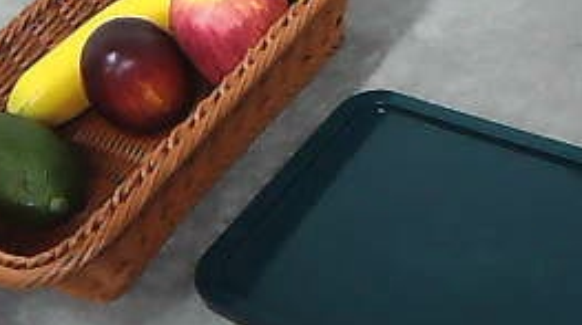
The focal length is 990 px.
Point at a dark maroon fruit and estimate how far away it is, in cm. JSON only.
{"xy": [136, 74], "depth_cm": 56.5}
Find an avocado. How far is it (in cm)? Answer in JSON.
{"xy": [27, 166], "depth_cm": 54.5}
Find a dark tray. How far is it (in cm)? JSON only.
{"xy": [503, 288], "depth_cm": 47.2}
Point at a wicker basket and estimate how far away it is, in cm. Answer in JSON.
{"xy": [288, 63], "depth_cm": 58.6}
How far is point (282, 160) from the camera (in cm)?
57.5
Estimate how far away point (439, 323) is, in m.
0.467
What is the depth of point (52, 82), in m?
0.597
